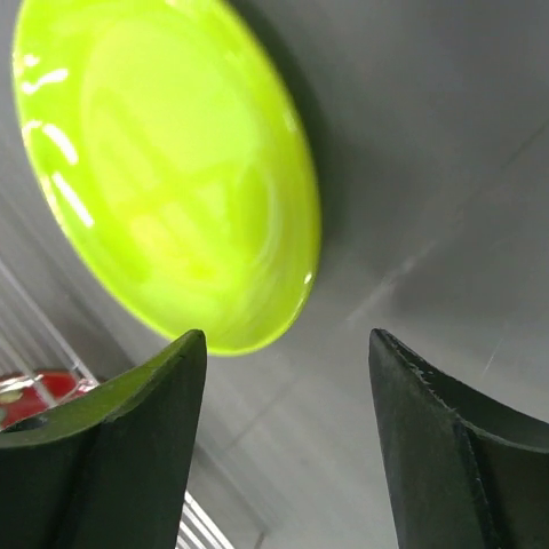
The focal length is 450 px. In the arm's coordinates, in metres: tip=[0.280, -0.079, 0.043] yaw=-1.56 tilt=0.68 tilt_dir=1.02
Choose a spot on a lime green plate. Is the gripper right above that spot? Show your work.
Lime green plate: pixel (165, 142)
Spot straight below the gripper: (331, 300)
Error right in the picture ≈ -0.069 m
Error up in the picture ≈ 0.052 m
Picture right, in the arm's axes = (cos(yaw), sin(yaw)) = (cos(-1.56), sin(-1.56)) = (0.011, -1.000)
Picture up, in the arm's axes = (-sin(yaw), cos(yaw)) = (1.000, 0.011)
Move = error right * picture right + error up * picture up = -0.069 * (0.011, -1.000) + 0.052 * (1.000, 0.011) = (0.051, 0.070) m
Target = tip + move = (0.280, -0.079) + (0.051, 0.070) = (0.331, -0.009) m
Length of the move = sqrt(0.051^2 + 0.070^2) = 0.087 m
Lined up (within 0.02 m)? 0.087 >= 0.02, so no
